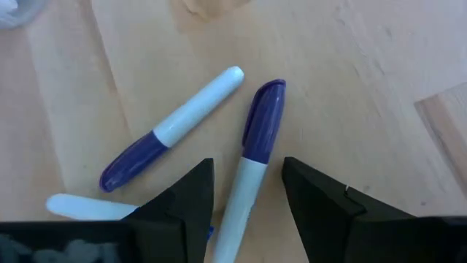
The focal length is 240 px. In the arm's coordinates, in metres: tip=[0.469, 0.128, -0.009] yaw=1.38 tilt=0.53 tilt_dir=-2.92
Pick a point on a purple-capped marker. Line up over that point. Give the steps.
Purple-capped marker: at (257, 131)
Where the gripper would land: (255, 170)
Gap right in the image ≈ 0.002 m
Gap up in the image ≈ 0.016 m
Image right, in the arm's axes = (cos(yaw), sin(yaw)) = (cos(1.38), sin(1.38)) = (0.190, 0.982)
Image up, in the arm's axes = (-sin(yaw), cos(yaw)) = (-0.982, 0.190)
Move = gap right × image right + gap up × image up = 0.002 × (0.190, 0.982) + 0.016 × (-0.982, 0.190) = (-0.015, 0.005) m
New position = tip + move = (0.469, 0.128) + (-0.015, 0.005) = (0.454, 0.133) m
Distance to move = √((-0.015)² + 0.005²) = 0.016 m
Lined up already (within 0.02 m)? 0.016 < 0.02, so yes
